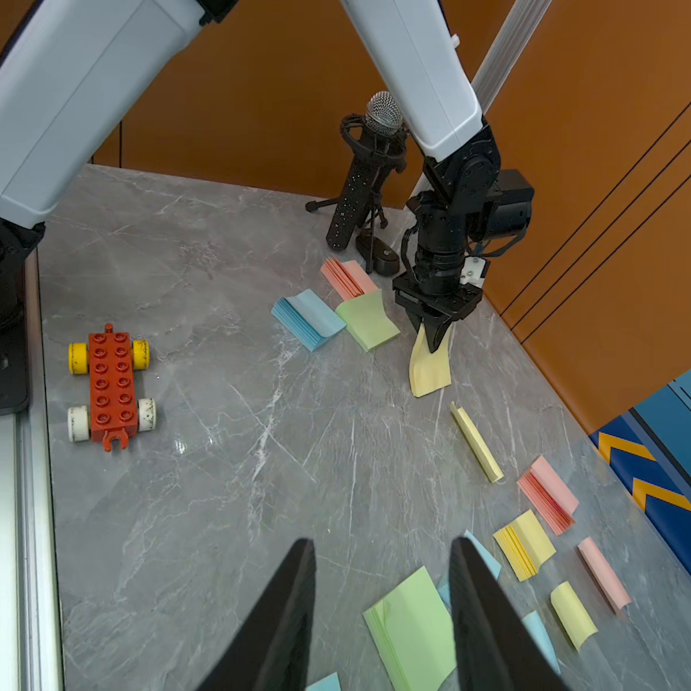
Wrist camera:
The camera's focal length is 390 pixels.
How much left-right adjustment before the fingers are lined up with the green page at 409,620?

It's 2.1 centimeters right.

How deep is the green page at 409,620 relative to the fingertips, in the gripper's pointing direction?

The green page at 409,620: 14.3 centimeters.

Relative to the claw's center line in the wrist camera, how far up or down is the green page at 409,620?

Nudge it 27.9 centimeters down.

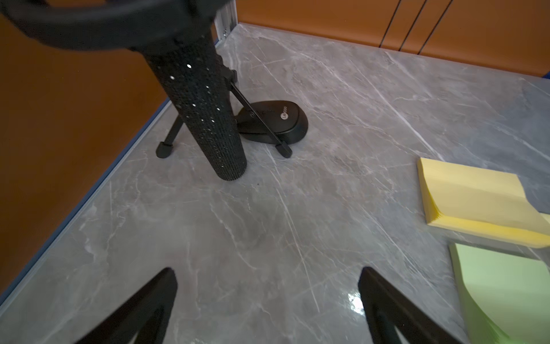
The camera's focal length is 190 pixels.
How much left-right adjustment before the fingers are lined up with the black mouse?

It's 1.6 centimeters right.

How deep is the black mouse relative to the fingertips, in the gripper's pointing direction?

The black mouse: 18.6 centimeters.

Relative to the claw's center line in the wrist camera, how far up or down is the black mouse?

Nudge it 3.6 centimeters up.

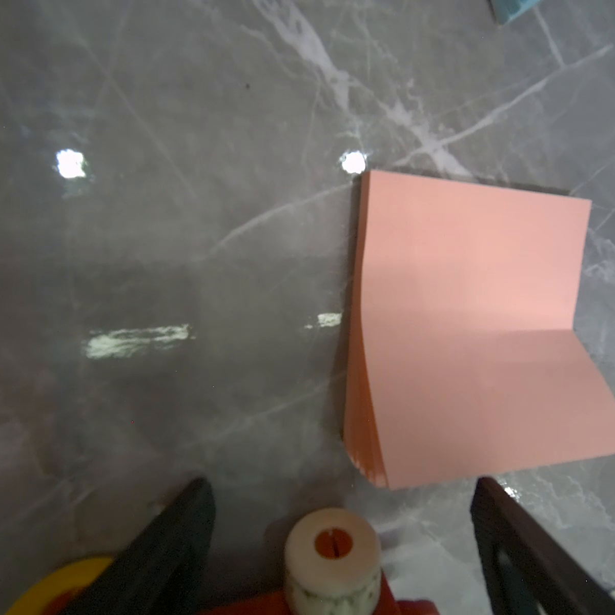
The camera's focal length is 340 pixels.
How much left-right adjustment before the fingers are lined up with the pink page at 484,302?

It's 4.3 centimeters right.

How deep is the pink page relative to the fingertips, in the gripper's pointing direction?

The pink page: 3.2 centimeters.

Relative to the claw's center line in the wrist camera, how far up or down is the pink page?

Nudge it 4.0 centimeters up.

